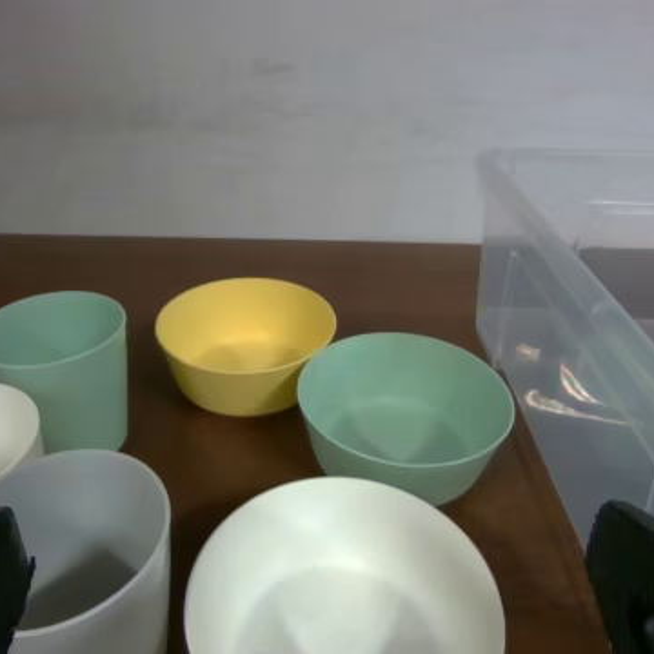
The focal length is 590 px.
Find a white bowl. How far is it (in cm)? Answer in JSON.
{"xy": [338, 571], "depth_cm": 27.4}
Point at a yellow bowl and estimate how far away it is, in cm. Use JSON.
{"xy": [242, 329], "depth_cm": 44.6}
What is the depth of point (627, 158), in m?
0.428
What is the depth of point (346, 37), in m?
0.526
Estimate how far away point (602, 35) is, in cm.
52.1
